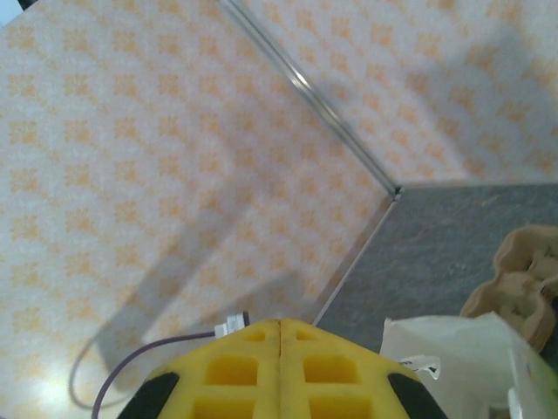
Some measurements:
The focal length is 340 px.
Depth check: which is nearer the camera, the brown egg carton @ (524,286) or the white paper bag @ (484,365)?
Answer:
The white paper bag
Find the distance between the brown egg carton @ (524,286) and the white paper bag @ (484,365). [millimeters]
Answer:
Approx. 183 mm
